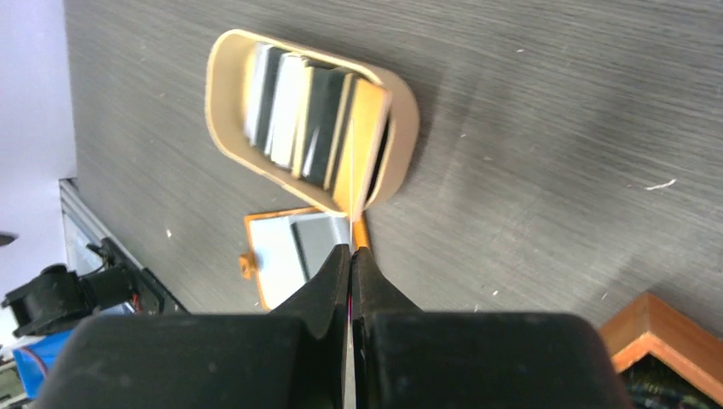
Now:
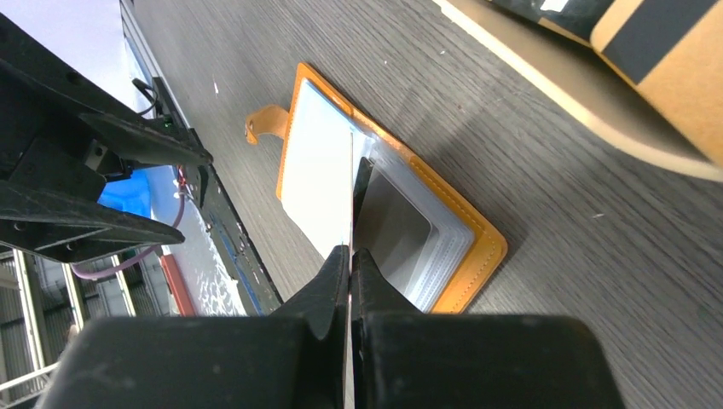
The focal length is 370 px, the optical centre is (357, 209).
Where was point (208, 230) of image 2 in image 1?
hidden
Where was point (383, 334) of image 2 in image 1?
on the gripper
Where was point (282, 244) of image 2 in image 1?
hidden
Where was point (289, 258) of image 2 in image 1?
hidden
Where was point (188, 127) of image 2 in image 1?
[142, 268]
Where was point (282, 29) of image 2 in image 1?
[217, 192]
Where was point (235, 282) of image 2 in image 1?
hidden
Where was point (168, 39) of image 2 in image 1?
[119, 208]
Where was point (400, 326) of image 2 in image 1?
on the gripper
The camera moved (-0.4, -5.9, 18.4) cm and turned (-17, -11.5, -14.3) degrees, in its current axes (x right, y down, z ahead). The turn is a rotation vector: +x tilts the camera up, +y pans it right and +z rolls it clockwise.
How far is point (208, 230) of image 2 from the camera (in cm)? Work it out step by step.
Match in image 1: hidden, so can't triangulate
Depth ≈ 48.2 cm
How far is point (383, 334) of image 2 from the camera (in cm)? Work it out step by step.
Match in image 1: it moves with the camera, so can't triangulate
Depth ≈ 3.3 cm
